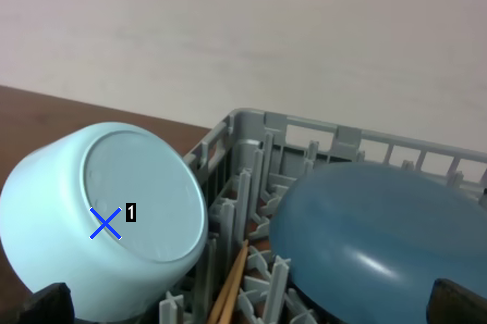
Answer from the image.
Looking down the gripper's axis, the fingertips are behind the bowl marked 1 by 7.2 centimetres.
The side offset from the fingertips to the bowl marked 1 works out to 6.9 centimetres to the left.
